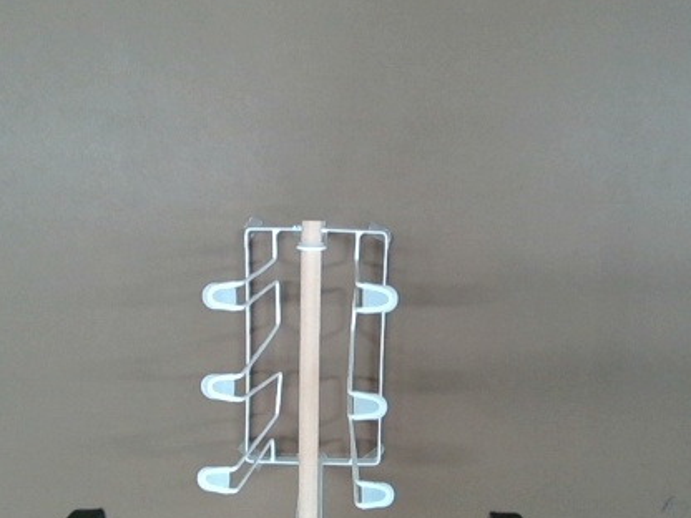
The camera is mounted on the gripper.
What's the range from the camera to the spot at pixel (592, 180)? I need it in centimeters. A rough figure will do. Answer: About 61 cm
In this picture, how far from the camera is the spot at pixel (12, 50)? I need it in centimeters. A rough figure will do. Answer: About 59 cm
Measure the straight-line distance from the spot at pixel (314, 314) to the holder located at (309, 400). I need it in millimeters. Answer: About 61 mm
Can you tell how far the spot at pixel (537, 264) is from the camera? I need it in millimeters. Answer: About 613 mm
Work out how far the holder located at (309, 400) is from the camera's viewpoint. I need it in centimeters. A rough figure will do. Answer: About 44 cm
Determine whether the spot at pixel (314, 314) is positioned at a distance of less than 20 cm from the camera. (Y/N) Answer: N
